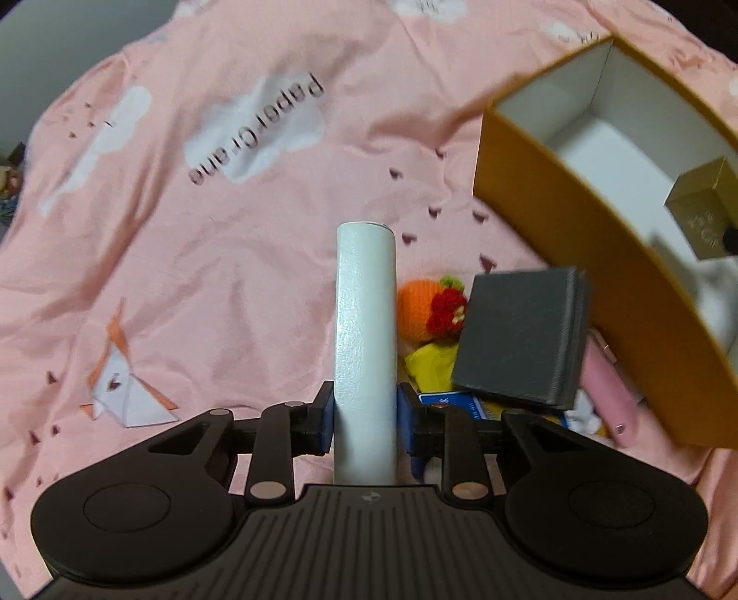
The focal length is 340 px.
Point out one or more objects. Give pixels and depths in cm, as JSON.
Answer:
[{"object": "white box", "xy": [366, 351], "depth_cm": 13.7}]

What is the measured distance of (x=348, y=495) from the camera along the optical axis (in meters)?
0.060

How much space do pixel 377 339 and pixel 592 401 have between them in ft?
0.527

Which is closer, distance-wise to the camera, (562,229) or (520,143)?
(520,143)

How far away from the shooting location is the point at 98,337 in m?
0.249

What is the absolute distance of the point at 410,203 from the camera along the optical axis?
277mm

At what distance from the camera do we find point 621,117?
0.258m

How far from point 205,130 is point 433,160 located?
24.8 cm

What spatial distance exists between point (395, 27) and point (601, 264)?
0.346m

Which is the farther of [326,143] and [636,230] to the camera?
[326,143]

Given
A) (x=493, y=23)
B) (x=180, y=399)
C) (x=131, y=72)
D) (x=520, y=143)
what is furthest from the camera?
(x=131, y=72)

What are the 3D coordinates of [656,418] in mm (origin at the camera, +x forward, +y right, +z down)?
(202, 240, 92)

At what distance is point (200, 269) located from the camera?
0.883 ft

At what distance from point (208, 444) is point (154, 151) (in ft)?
1.210

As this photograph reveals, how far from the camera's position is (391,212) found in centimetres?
27.4

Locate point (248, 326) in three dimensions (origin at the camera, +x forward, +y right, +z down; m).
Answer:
(0.253, -0.093, 0.014)

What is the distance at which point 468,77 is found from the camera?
29.6cm

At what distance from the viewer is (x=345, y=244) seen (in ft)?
0.500
